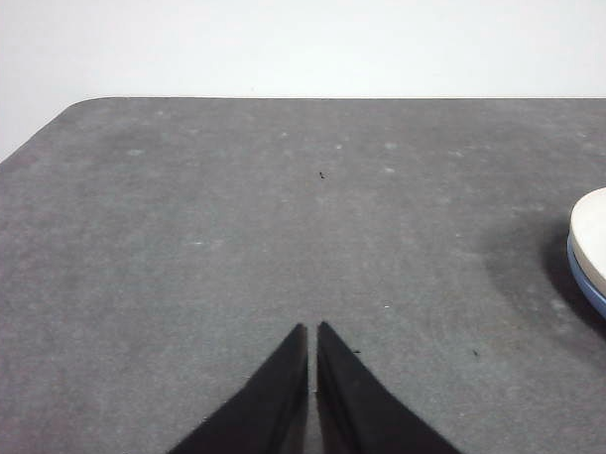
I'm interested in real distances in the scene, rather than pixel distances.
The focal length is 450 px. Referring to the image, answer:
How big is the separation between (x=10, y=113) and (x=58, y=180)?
1.070 feet

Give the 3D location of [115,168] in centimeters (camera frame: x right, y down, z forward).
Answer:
(-19.9, -6.3, 48.5)

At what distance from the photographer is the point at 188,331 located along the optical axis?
0.286 m

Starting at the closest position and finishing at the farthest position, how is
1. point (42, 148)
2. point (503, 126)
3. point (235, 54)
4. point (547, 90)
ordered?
point (42, 148), point (503, 126), point (235, 54), point (547, 90)

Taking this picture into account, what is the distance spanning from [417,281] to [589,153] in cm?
36.8

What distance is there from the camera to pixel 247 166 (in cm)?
49.7

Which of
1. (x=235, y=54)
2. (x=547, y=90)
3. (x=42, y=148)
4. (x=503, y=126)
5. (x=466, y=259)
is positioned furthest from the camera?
(x=547, y=90)

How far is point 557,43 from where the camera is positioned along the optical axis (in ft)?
2.273

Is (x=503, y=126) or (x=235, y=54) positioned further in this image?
(x=235, y=54)

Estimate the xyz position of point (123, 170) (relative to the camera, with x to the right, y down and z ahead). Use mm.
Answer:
(-189, -60, 481)

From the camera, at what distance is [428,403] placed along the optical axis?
0.244 metres

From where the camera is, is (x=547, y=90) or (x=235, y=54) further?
(x=547, y=90)

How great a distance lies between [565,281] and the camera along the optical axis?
335 mm

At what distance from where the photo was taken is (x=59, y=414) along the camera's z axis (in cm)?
23.6

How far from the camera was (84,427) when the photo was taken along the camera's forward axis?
0.754ft

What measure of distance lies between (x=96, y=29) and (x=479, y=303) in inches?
24.42

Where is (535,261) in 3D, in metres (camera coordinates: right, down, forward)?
(0.184, 0.027, 0.355)

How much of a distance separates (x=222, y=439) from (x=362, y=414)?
0.024 m

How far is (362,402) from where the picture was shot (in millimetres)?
81

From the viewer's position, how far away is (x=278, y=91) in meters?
0.701

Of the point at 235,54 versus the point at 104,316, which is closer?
the point at 104,316

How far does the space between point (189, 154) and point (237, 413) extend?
47.1 cm

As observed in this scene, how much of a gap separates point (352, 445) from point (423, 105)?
68.4 cm
